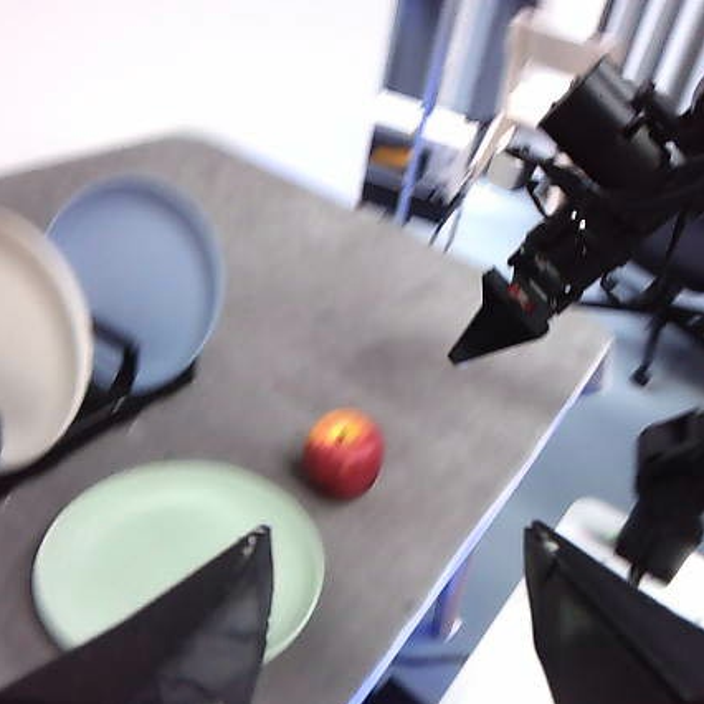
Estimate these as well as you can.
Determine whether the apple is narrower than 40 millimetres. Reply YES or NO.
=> NO.
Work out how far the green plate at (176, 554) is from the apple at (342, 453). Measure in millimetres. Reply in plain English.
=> approx 157 millimetres
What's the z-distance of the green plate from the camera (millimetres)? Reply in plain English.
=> 581 millimetres or so.
